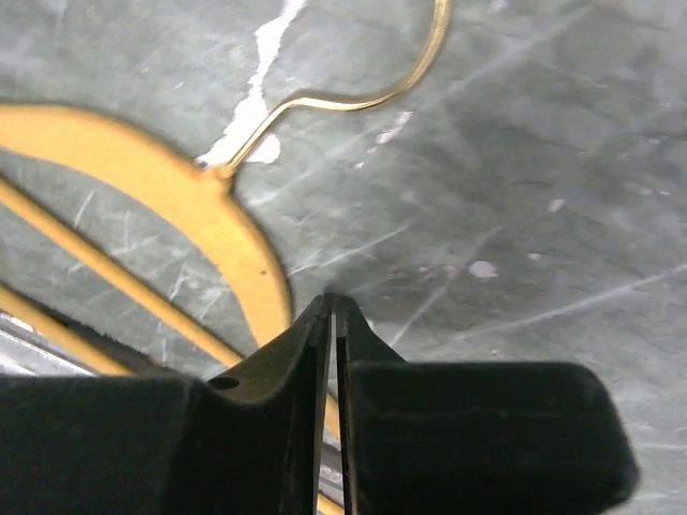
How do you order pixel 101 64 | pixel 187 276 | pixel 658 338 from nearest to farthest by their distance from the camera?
pixel 101 64 < pixel 658 338 < pixel 187 276

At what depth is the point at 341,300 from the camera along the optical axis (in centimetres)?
13.8

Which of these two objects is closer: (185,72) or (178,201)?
(185,72)

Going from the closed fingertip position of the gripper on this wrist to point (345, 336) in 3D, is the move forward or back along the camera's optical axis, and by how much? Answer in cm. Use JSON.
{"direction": "back", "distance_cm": 4.6}

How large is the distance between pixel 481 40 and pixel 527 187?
39 millimetres

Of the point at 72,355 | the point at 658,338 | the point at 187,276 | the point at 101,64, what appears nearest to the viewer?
the point at 101,64

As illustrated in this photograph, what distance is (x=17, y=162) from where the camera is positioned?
0.14 m

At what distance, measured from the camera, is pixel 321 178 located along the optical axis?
0.12 meters

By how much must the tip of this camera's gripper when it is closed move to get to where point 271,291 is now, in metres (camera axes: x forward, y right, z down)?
(0.001, -0.025, -0.004)

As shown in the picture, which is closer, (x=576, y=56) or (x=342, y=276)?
(x=576, y=56)

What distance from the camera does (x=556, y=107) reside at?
0.10 meters

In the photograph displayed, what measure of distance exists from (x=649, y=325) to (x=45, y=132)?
0.20 meters

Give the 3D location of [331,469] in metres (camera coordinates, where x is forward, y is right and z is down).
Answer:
(0.060, -0.003, 0.031)

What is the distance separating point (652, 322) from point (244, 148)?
0.444 ft

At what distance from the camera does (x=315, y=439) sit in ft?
0.29

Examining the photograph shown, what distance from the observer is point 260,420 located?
0.149ft

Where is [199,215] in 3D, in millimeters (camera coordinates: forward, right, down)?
(137, -49, -13)

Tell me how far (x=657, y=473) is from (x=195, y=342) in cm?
20.4

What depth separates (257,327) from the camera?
0.544ft

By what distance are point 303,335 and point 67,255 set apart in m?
0.12

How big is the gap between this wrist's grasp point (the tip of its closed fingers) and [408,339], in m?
0.03

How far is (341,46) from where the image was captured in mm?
100

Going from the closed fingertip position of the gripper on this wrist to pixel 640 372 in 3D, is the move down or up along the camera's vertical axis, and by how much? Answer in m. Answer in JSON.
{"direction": "down", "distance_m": 0.024}

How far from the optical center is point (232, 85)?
4.34 inches

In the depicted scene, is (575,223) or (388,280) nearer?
(575,223)

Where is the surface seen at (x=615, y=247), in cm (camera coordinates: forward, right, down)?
(11.8, 7.4, -0.2)

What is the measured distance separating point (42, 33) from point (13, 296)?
12.8 centimetres
